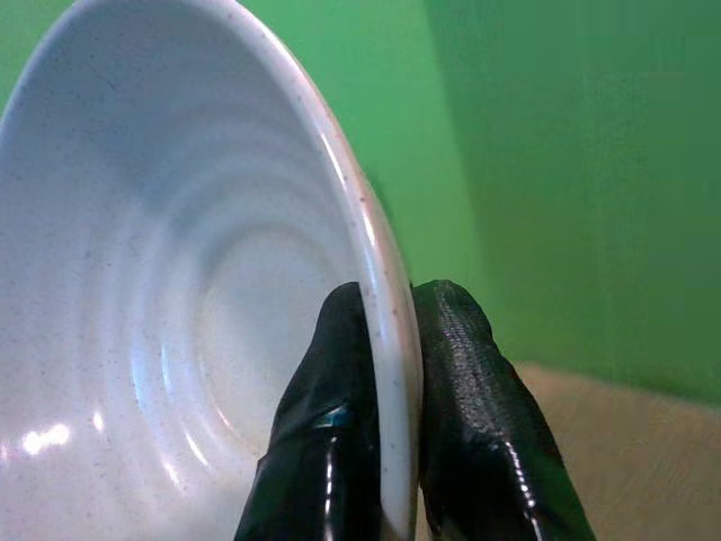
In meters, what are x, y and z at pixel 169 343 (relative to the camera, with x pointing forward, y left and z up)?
(0.152, 0.065, -0.026)

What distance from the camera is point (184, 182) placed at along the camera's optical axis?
0.137 metres

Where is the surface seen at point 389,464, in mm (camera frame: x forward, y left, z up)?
(60, -4, -26)

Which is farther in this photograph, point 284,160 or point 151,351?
point 151,351

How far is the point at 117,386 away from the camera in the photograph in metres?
0.156

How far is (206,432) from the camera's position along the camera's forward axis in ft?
0.478

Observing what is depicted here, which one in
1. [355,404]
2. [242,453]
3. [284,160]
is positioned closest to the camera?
[355,404]

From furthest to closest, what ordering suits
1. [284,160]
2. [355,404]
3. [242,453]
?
[242,453] > [284,160] > [355,404]

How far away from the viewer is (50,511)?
145 millimetres

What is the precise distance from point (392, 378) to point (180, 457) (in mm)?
116

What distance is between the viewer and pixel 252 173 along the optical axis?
0.403 ft

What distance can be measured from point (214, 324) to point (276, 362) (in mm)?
28

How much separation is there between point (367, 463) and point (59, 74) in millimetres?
127

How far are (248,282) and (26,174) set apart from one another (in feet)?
0.250

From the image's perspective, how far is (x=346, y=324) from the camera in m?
0.072

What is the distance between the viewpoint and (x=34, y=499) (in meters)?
0.145

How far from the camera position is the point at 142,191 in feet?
0.470

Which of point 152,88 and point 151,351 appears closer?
point 152,88

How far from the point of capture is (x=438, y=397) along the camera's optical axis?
0.207ft

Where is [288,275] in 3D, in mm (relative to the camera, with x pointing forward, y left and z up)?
(126, 20, -2)

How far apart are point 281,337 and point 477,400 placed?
79 millimetres
